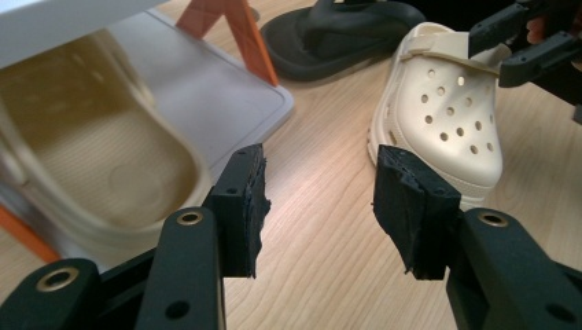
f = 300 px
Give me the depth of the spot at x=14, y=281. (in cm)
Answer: 18.5 centimeters.
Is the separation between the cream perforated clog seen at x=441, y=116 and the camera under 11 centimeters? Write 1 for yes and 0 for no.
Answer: 0
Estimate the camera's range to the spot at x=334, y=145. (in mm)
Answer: 299 millimeters.
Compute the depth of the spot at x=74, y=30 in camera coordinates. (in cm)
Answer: 8.7 centimeters.
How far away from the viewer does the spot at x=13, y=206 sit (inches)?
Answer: 7.4 inches.
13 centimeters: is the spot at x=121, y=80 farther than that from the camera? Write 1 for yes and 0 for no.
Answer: 1
